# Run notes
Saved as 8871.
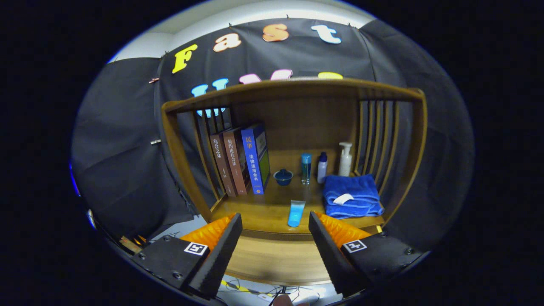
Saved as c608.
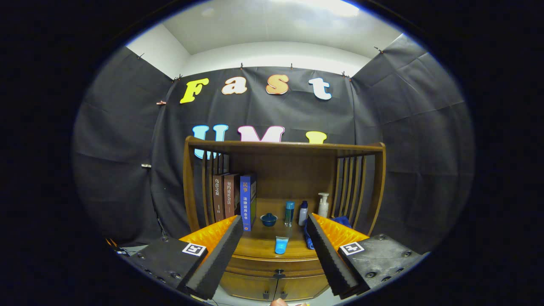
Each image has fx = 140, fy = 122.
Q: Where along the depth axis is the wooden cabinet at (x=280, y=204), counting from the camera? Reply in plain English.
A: Estimated at 64.1 cm.
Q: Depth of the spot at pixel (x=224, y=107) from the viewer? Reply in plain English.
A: Close to 99.2 cm.
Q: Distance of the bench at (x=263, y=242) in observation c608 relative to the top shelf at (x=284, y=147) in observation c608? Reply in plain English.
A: Approximately 38.3 cm.
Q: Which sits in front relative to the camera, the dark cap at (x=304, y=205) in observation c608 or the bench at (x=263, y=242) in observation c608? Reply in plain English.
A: Going with the bench.
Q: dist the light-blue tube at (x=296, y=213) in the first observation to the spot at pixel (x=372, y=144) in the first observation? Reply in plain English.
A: Somewhere around 35.1 cm.
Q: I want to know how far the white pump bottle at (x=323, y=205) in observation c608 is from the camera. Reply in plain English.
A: That's 54.1 cm.
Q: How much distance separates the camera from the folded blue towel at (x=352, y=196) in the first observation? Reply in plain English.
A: Roughly 32.4 cm from the viewpoint.
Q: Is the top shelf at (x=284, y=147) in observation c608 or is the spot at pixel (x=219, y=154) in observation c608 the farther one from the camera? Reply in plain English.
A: It would be the spot at pixel (x=219, y=154) in observation c608.
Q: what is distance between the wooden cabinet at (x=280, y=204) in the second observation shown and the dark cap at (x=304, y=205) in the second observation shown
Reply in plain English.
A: My estimate is 13.5 cm.
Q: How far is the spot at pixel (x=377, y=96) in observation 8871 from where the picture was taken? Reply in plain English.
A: It's about 24.8 cm away.
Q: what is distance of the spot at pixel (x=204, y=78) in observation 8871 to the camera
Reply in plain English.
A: I'd estimate 74.2 cm.
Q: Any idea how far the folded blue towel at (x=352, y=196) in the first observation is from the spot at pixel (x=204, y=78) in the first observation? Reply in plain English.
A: I get 113.9 cm.
